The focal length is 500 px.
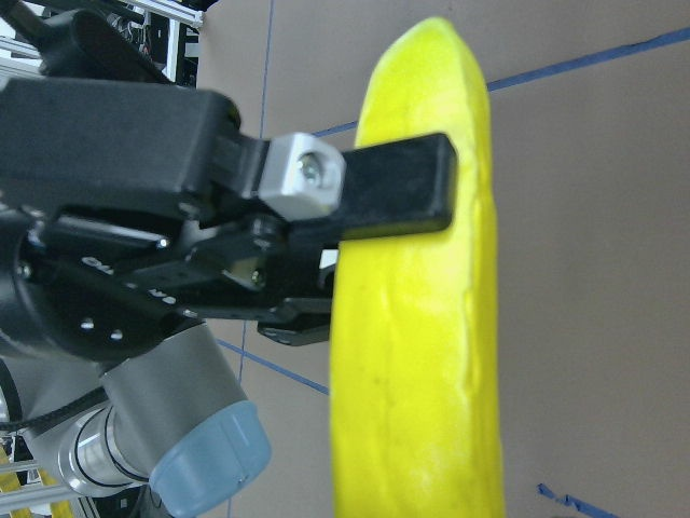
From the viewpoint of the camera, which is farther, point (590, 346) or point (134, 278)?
point (590, 346)

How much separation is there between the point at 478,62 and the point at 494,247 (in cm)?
48.8

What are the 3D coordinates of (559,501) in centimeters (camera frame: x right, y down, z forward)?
(19.2, 22.0, 44.8)

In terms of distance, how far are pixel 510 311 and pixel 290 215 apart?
0.40 m

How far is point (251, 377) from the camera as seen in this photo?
0.94m

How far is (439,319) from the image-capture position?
13.2cm

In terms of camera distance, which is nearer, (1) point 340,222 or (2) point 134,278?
(1) point 340,222

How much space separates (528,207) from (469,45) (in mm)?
212

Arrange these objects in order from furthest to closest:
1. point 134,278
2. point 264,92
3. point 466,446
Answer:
point 264,92 > point 134,278 > point 466,446

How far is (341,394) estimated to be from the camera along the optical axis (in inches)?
5.68

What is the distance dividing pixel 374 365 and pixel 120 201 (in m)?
0.09

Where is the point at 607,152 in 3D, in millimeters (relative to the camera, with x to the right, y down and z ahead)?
(229, -92, 437)

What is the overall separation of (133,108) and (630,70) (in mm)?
430

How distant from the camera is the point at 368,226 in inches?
5.65

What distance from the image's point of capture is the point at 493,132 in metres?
0.54

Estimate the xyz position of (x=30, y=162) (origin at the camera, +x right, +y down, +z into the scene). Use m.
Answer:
(-0.095, -0.028, 0.149)

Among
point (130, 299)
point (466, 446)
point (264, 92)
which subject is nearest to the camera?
point (466, 446)

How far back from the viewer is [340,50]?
78.5 cm

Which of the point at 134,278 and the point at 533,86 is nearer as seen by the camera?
the point at 134,278

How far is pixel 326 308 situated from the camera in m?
0.22

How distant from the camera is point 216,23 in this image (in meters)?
1.23

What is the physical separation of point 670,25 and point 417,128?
379 mm

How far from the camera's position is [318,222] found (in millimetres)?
153
